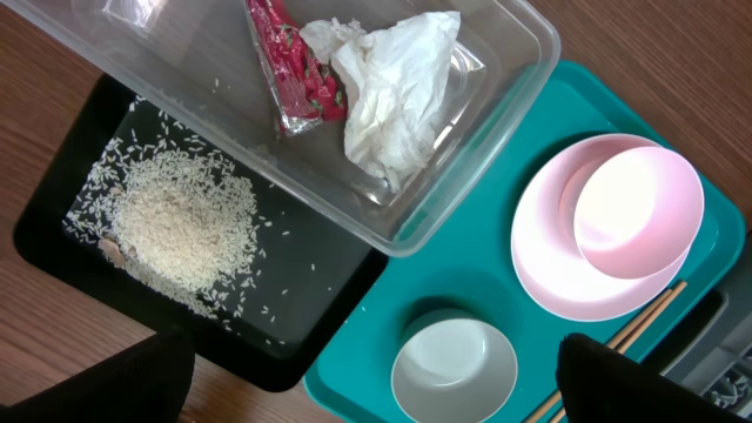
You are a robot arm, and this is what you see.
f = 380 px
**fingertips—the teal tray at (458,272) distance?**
0.30 m

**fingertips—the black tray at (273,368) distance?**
0.33 m

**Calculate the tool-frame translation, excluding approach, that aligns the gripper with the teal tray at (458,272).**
right: 0.08 m / down: 0.15 m

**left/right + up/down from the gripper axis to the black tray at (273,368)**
left: 0.11 m / down: 0.24 m

